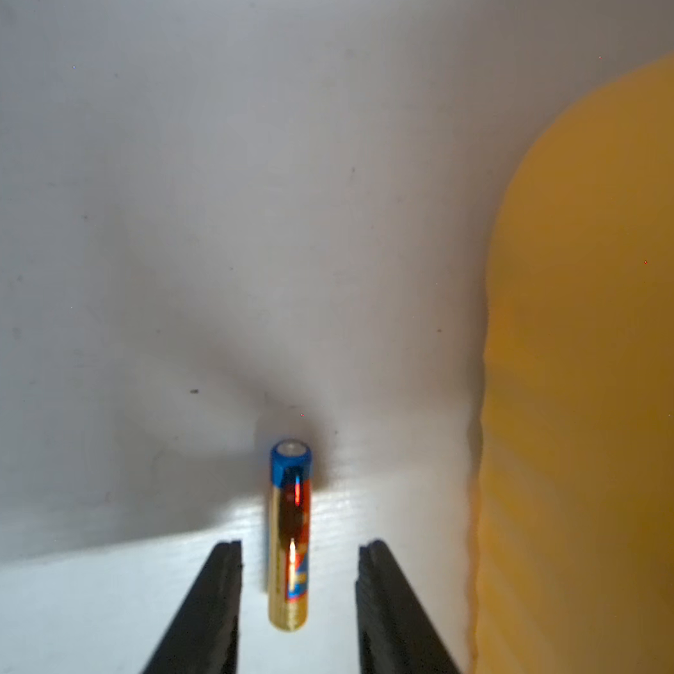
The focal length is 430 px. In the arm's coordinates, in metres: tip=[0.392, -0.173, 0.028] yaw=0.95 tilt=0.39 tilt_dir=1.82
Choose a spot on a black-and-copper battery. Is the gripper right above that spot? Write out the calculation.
Black-and-copper battery: pixel (290, 454)
Spot straight below the gripper: (298, 542)
Gap right in the picture ≈ -0.002 m
Gap up in the picture ≈ 0.020 m
Picture right, in the arm's axes = (cos(yaw), sin(yaw)) = (cos(0.95), sin(0.95)) = (0.582, 0.813)
Picture up, in the arm's axes = (-sin(yaw), cos(yaw)) = (-0.813, 0.582)
Move = gap right · picture right + gap up · picture up = -0.002 · (0.582, 0.813) + 0.020 · (-0.813, 0.582) = (-0.017, 0.010) m
New position = tip + move = (0.392, -0.173) + (-0.017, 0.010) = (0.375, -0.163) m
Distance to move = √((-0.017)² + 0.010²) = 0.01972 m
Lined up (within 0.02 m)? 0.01972 < 0.02, so yes
